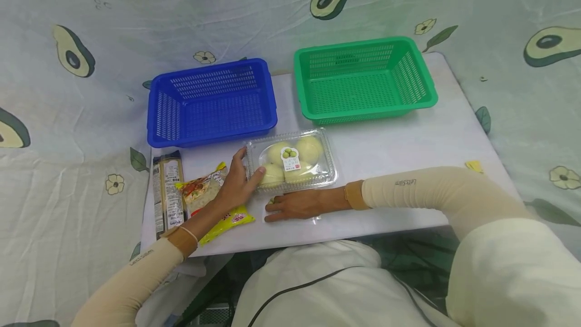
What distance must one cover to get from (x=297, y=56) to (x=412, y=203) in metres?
0.520

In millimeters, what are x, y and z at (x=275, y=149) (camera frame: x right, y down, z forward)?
(-37, -43, 551)

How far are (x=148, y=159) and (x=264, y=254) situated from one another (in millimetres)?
469

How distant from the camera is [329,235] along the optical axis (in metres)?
0.540

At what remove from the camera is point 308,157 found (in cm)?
52.8

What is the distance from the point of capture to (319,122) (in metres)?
0.620

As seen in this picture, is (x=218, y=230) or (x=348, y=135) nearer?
(x=218, y=230)

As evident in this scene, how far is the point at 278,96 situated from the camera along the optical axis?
27.18 inches

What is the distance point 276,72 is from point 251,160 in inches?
15.15

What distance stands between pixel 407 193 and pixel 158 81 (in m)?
0.714

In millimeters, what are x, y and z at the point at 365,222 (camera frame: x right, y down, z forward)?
(195, 168, 536)

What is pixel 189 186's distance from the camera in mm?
557

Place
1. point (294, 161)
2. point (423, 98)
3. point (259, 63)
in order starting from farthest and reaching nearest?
point (259, 63), point (423, 98), point (294, 161)

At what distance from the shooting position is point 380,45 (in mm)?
618

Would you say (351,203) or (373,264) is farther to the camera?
(373,264)

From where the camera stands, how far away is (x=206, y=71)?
2.087 feet

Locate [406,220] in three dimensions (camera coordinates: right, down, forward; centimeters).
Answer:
(30.2, 16.4, 53.8)

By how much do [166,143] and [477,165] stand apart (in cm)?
84.7

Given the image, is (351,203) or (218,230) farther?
(218,230)

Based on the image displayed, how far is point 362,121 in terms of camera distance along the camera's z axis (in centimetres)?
62.1

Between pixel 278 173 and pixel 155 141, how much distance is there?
0.340 meters

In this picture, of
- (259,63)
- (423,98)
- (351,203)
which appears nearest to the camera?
(351,203)

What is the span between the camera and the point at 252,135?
630mm
